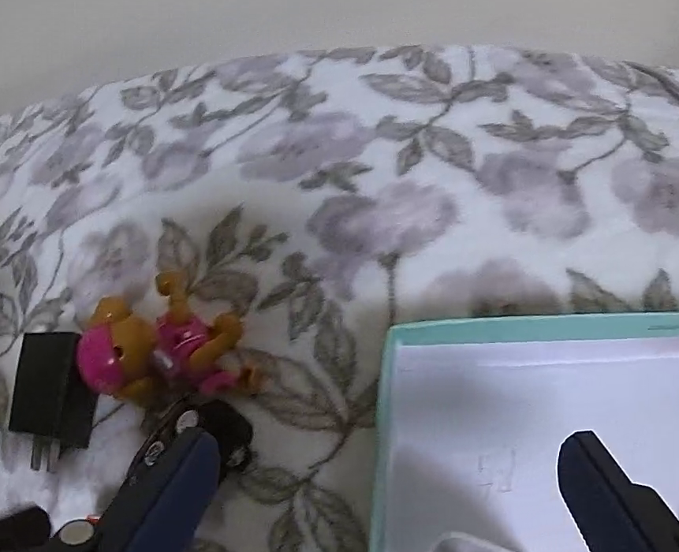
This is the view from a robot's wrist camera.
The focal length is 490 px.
1. Camera distance of point x=248, y=495? Answer in inches. Answer in JSON.
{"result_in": 7.1}
2. Of point x=16, y=117 and point x=583, y=57, which has the smaller depth? Answer in JSON.
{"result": "point x=583, y=57"}
3. What's the distance from my viewpoint to point x=468, y=538? Answer in inches. Answer in JSON.
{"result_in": 4.6}
4. Along the viewing direction, how far away is point x=651, y=542? Answer in inches. Answer in JSON.
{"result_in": 2.4}
5. Estimate the camera's range to point x=421, y=401. Answer in inches. Answer in JSON.
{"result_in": 7.2}
6. Compute the depth of point x=227, y=236 in camera coordinates. Answer in inches. Answer in JSON.
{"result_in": 10.0}
7. From point x=583, y=57, how far is point x=248, y=495? Answer in inches. Answer in JSON.
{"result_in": 13.2}
